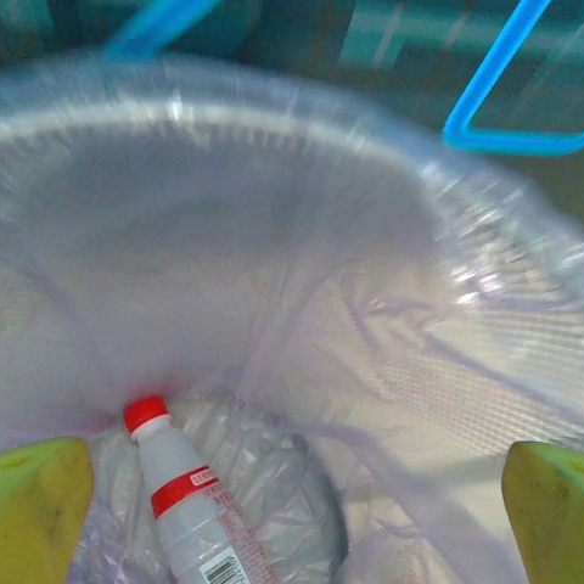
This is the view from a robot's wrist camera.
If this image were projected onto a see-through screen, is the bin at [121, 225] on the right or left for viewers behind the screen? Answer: Right
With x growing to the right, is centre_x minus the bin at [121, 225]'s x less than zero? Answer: No
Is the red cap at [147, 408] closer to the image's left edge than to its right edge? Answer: Yes
